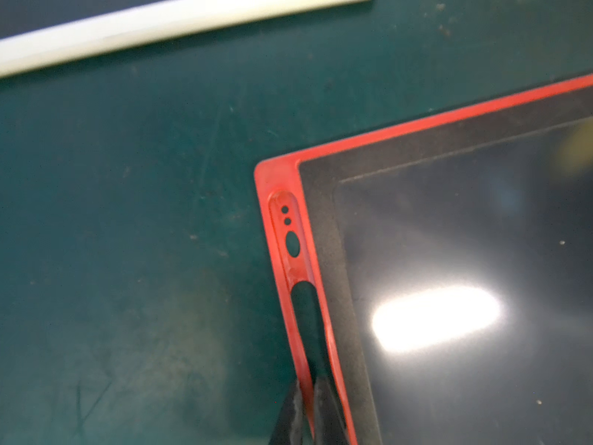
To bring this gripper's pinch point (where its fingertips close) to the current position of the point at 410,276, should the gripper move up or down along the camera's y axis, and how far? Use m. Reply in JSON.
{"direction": "up", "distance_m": 0.039}

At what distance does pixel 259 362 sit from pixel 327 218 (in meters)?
0.057

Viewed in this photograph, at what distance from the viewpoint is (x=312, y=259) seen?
8.6cm

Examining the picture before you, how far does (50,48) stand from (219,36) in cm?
5.4

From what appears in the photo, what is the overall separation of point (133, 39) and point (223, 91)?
3.1 cm

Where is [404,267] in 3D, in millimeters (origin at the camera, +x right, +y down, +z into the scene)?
(38, 15, 85)

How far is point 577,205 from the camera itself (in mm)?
82

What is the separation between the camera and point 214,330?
0.092 meters

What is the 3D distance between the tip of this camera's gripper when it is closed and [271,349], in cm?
1.9

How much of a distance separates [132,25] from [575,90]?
0.145 meters

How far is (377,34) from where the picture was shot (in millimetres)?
84

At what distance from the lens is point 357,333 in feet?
0.283

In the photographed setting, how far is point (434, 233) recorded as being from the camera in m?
0.084

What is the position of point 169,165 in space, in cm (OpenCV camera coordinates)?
(-4.3, -1.8, 9.0)

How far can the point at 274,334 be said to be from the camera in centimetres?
9.1

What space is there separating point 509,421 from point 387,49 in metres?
0.134

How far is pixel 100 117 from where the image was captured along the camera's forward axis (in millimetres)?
90

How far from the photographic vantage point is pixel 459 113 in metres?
0.082

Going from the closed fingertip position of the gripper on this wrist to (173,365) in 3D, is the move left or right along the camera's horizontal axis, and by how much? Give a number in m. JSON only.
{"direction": "left", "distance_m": 0.052}

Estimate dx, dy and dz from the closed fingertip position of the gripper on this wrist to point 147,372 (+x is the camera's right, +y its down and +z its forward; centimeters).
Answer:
(-6.2, -0.3, 0.4)

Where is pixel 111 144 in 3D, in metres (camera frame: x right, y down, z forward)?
(-0.063, -0.025, 0.090)

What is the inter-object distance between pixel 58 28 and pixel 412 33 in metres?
0.113
